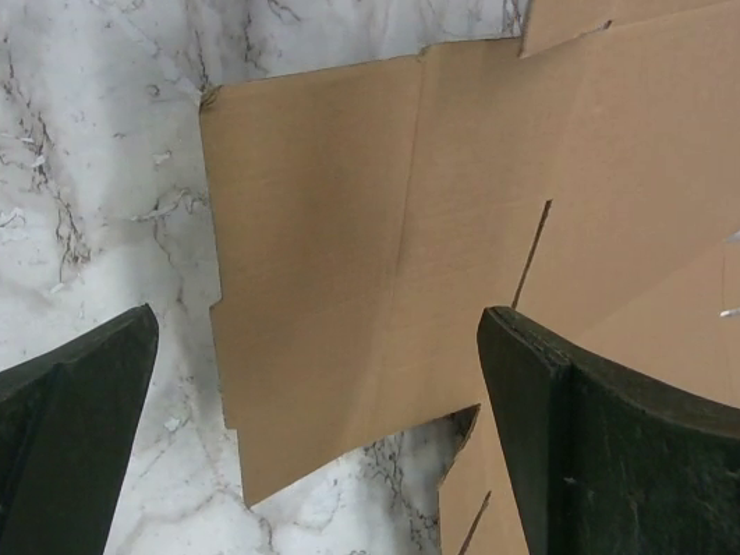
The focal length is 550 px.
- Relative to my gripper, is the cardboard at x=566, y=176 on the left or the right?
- Right
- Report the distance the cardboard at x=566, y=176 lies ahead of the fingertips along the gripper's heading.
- Approx. 64 millimetres
